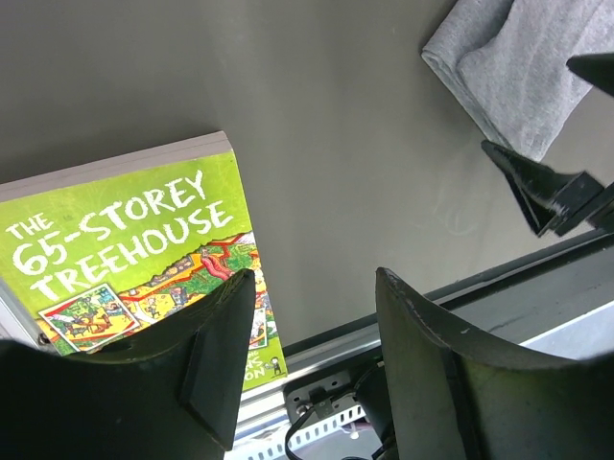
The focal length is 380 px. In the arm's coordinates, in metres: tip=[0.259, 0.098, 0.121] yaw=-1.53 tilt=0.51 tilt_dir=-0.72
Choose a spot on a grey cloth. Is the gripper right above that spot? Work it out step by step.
Grey cloth: pixel (500, 53)
Where the gripper would land: (253, 181)
Gap right in the picture ≈ 0.166 m
Gap up in the picture ≈ 0.071 m
Picture right, in the arm's axes = (cos(yaw), sin(yaw)) = (cos(-1.53), sin(-1.53)) = (0.041, -0.999)
Picture up, in the arm's axes = (-sin(yaw), cos(yaw)) = (0.999, 0.041)
Move = gap right * picture right + gap up * picture up = 0.166 * (0.041, -0.999) + 0.071 * (0.999, 0.041) = (0.078, -0.163) m
Target = tip + move = (0.259, 0.098) + (0.078, -0.163) = (0.337, -0.065) m
Length of the move = sqrt(0.078^2 + (-0.163)^2) = 0.181 m
Lined up (within 0.02 m)? 0.181 >= 0.02, so no
